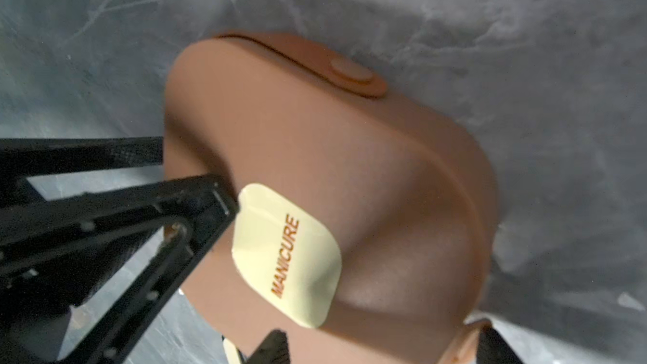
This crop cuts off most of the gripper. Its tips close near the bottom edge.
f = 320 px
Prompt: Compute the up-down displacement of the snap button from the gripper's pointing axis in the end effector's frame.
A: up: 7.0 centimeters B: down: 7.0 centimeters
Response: A

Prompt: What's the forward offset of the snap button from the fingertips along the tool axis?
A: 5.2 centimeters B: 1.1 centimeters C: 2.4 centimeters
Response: C

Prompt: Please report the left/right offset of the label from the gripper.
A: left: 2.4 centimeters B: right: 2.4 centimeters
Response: A

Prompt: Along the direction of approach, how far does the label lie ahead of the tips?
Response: 1.3 centimeters.

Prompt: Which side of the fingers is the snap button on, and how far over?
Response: Left: 0.5 centimeters.

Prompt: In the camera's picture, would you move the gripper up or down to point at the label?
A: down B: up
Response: B

